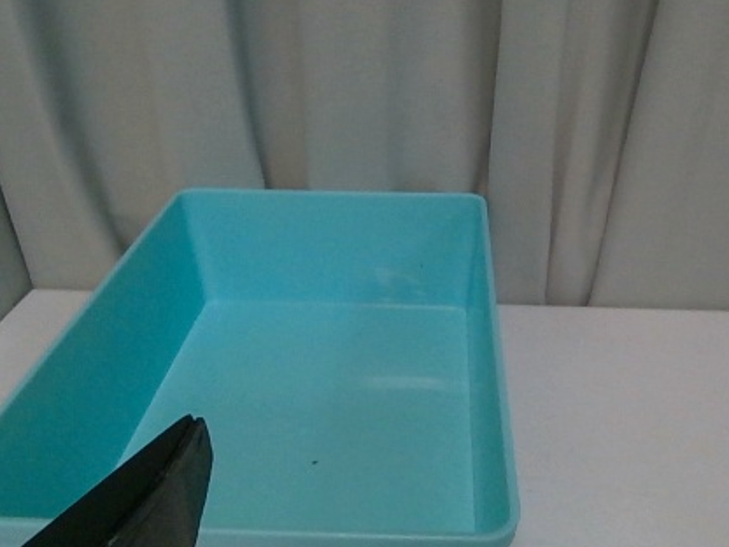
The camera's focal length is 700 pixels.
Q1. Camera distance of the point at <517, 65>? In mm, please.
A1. approx. 463 mm

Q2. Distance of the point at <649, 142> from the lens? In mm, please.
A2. approx. 487 mm

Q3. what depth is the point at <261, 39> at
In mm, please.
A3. approx. 503 mm

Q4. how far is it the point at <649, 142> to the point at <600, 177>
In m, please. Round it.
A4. approx. 0.05 m

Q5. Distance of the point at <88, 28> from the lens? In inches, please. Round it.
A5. approx. 20 in

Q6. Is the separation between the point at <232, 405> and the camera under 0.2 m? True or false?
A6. false

